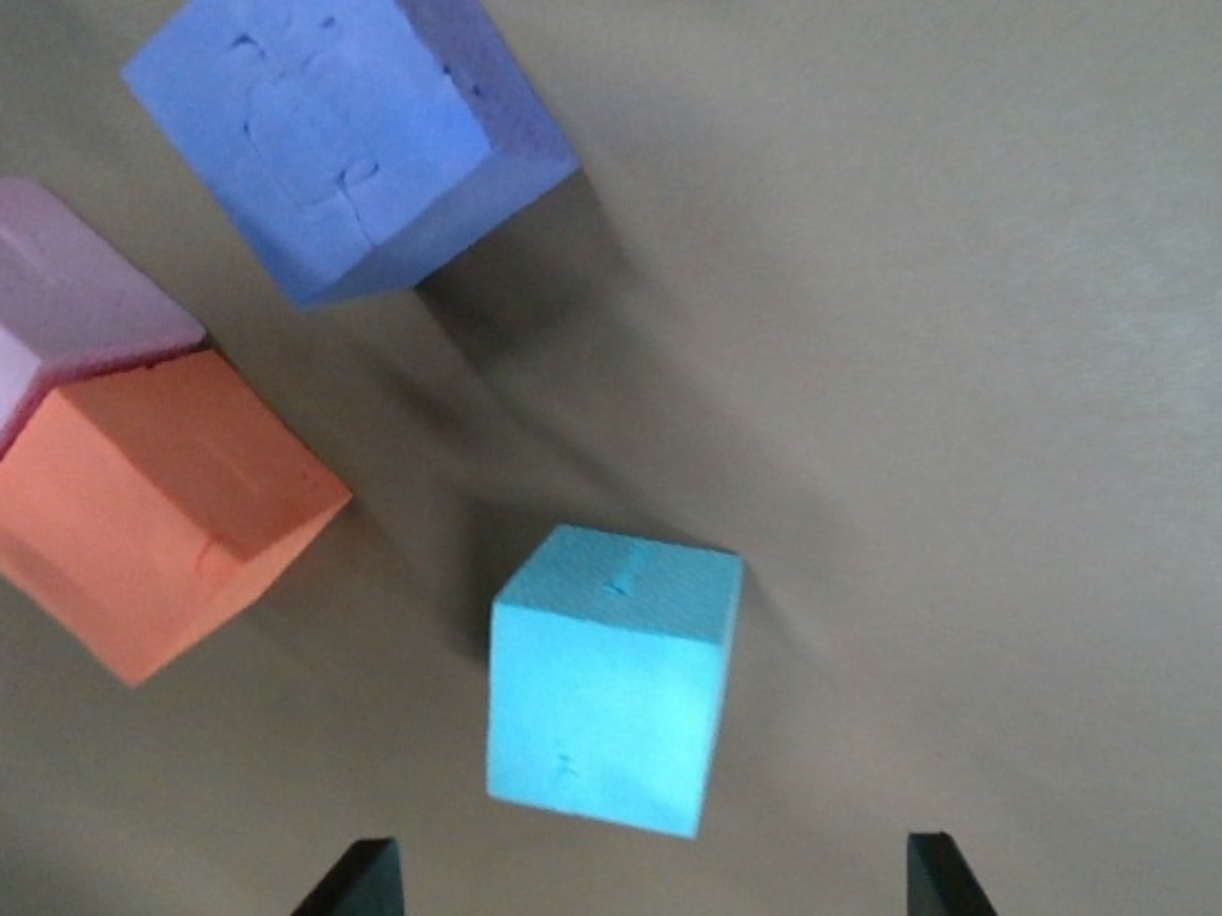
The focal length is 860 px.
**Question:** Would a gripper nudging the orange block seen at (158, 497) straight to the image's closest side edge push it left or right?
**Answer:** Left.

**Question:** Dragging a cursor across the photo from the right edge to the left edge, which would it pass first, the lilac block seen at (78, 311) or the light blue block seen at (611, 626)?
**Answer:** The light blue block.

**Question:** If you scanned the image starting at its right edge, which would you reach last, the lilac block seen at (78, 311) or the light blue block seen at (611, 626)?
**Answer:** The lilac block.

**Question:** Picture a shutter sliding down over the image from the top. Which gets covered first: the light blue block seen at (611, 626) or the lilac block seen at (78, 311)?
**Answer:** The lilac block.

